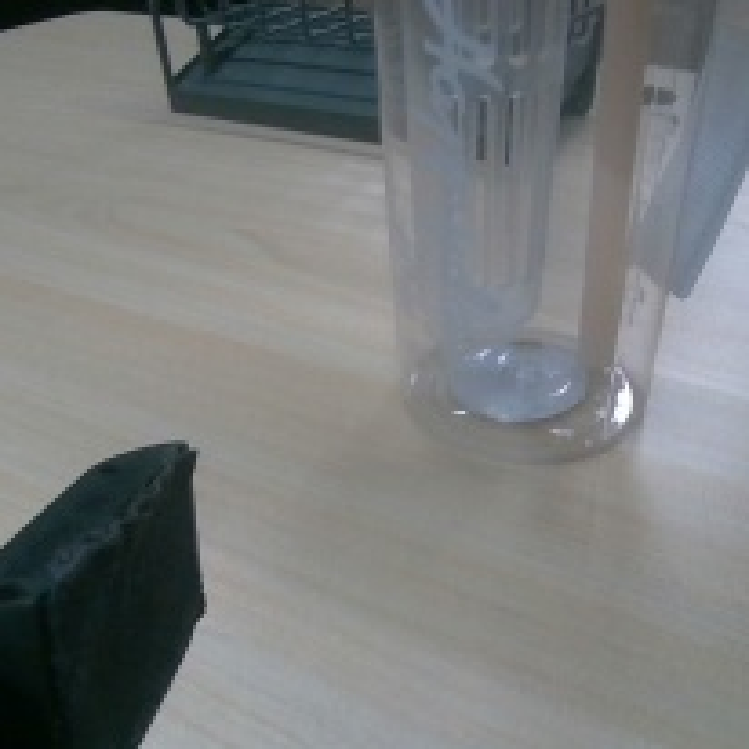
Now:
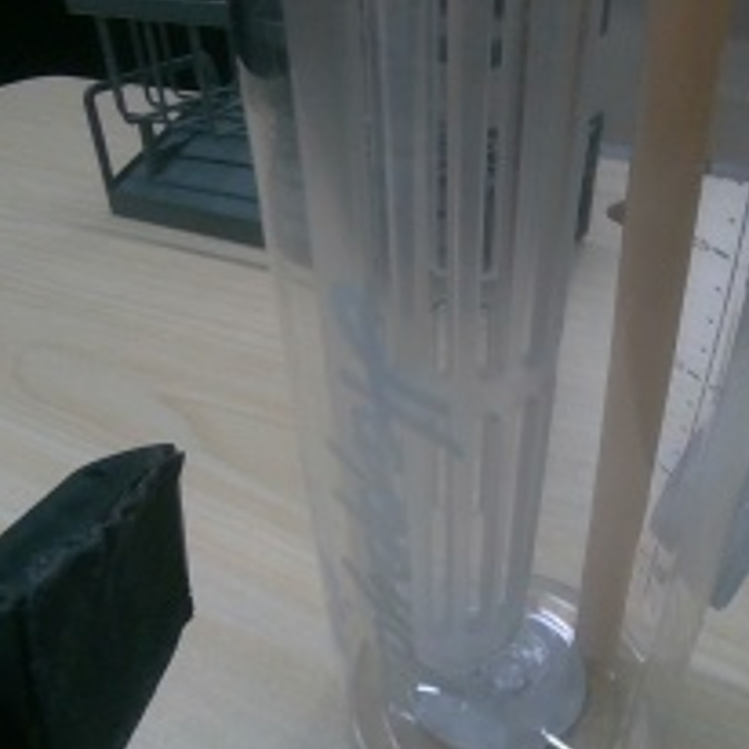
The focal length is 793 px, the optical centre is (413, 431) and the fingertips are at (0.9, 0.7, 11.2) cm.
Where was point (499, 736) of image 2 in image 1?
[521, 408]
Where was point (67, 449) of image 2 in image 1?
[162, 263]
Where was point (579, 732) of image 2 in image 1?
[579, 412]
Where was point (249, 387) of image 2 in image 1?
[307, 222]
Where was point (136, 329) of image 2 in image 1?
[206, 188]
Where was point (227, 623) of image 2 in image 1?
[311, 360]
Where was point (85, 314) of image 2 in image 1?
[161, 179]
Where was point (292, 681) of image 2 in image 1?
[364, 390]
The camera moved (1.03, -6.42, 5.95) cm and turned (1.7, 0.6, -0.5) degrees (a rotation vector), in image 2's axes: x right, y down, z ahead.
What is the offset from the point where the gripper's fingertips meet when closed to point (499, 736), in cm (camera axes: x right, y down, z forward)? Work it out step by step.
Match in image 1: (521, 408)
Lens distortion: small
With the camera's turn undone = (521, 408) rotated by (-1.7, -0.6, 0.5) degrees = (513, 432)
Shift in y = 432 − 736 = -304 px
Pixels from centre = 432 − 431 = 1 px
Depth = (focal length × move down − pixels from centre × move ahead) / shift = (793 × (-6.42) − 1 × 5.95) / (-304) = (-5091.06 − 5.95) / (-304) = -5097.01 / (-304) = 16.8 cm
Right of the camera = (x − centre x) × depth / focal length = (499 − 413) × 16.8 / 793 = 1.8 cm
Down from the camera = (y − centre y) × depth / focal length = (736 − 431) × 16.8 / 793 = 6.5 cm
Offset = (right, down, depth) − fingertips = (1.8, 6.5, 16.8) − (0.9, 0.7, 11.2) = (0.9, 5.8, 5.6) cm
Would the fingertips close on that exact spot? no
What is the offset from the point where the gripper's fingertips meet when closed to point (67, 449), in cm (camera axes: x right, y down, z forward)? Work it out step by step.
Match in image 1: (162, 263)
Lens distortion: small
With the camera's turn undone = (162, 263) rotated by (-1.7, -0.6, 0.5) degrees = (156, 285)
Shift in y = 285 − 449 = -164 px
Pixels from centre = 285 − 431 = -146 px
Depth = (focal length × move down − pixels from centre × move ahead) / shift = (793 × (-6.42) − (-146) × 5.95) / (-164) = (-5091.06 − (-868.7)) / (-164) = -4222.36 / (-164) = 25.7 cm
Right of the camera = (x − centre x) × depth / focal length = (67 − 413) × 25.7 / 793 = -11.2 cm
Down from the camera = (y − centre y) × depth / focal length = (449 − 431) × 25.7 / 793 = 0.6 cm
Offset = (right, down, depth) − fingertips = (-11.2, 0.6, 25.7) − (0.9, 0.7, 11.2) = (-12.1, -0.1, 14.5) cm
Would the fingertips close on that exact spot? no
